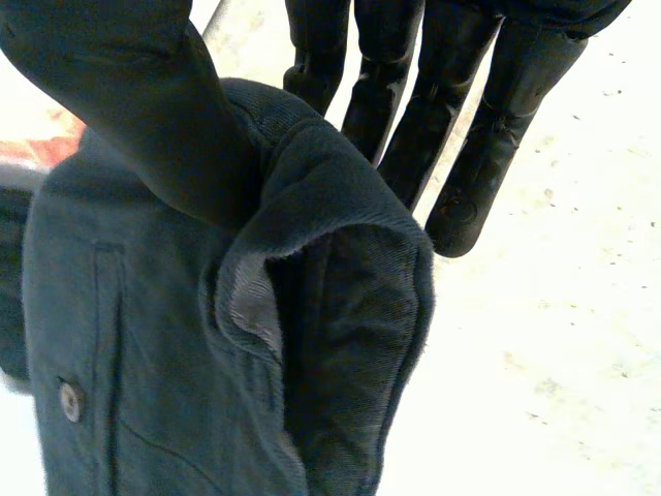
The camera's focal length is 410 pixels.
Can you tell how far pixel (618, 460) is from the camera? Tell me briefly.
In camera coordinates, pixel (618, 460) has a depth of 61.0 centimetres.

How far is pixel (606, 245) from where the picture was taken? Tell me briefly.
The camera depth at pixel (606, 245) is 61.1 centimetres.

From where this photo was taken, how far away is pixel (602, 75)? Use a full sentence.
Seen from the camera, pixel (602, 75) lies at a depth of 60.8 centimetres.

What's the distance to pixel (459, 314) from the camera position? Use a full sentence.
From the look of it, pixel (459, 314) is 70.2 centimetres from the camera.

